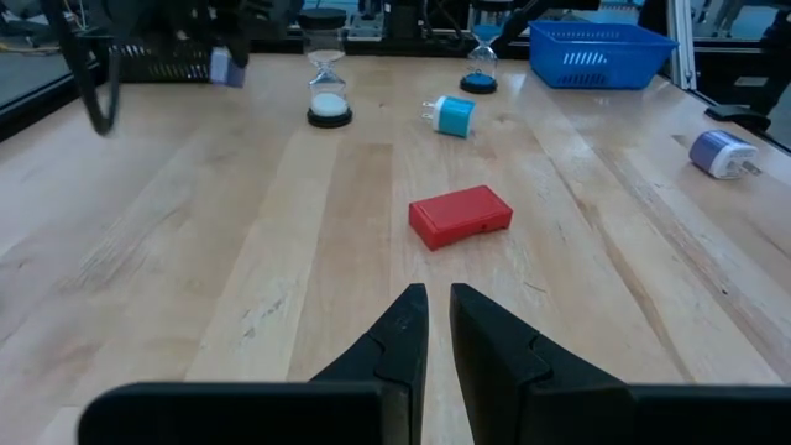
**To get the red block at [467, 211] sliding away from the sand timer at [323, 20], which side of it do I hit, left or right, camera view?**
left

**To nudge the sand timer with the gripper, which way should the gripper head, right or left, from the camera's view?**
left

